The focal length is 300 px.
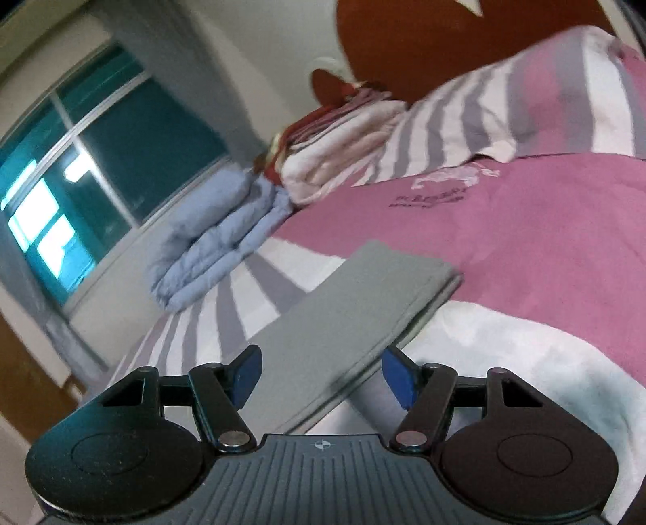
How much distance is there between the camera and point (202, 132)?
159.6 cm

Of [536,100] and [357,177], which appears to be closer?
[536,100]

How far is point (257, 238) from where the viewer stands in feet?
2.929

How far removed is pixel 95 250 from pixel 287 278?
1662 mm

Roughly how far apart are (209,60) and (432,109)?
5.349 feet

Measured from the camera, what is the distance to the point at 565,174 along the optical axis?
0.235 m

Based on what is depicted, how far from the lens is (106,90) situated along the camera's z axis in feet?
4.124

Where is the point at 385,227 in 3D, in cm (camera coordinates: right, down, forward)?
(8.7, -7.5, 43.4)

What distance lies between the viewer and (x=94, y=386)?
1.033 meters

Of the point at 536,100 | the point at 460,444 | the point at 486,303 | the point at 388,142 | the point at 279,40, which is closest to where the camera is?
the point at 460,444

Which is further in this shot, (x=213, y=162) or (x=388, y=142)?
(x=213, y=162)

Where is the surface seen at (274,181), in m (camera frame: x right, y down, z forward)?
(-0.164, -0.300, 0.895)

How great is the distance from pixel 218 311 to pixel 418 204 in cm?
45.7

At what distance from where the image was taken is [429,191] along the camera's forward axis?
438mm

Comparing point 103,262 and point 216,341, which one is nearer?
point 216,341

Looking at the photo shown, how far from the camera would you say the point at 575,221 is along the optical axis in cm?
18.7

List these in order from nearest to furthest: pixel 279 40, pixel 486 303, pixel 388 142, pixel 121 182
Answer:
1. pixel 486 303
2. pixel 388 142
3. pixel 279 40
4. pixel 121 182

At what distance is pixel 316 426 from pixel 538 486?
20.1 cm

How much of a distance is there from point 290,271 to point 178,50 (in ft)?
5.893

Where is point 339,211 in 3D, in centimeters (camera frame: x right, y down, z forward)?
(2.7, -14.3, 63.9)

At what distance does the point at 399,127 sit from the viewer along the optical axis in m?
0.627

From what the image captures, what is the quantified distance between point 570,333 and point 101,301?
2.043 m

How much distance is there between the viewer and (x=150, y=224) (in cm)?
155.6
